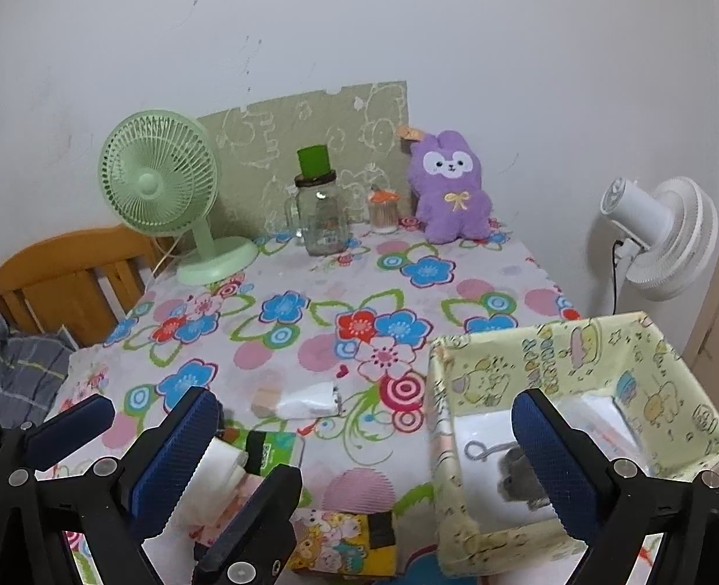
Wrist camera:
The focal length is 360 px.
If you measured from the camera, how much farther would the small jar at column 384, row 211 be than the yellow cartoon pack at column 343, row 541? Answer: ~0.446 metres
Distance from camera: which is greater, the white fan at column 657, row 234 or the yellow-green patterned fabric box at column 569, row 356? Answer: The white fan
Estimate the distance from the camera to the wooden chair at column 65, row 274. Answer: ~0.752 metres
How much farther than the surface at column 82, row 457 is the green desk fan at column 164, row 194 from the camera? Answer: ~0.184 metres
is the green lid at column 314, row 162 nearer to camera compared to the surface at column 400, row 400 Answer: Nope
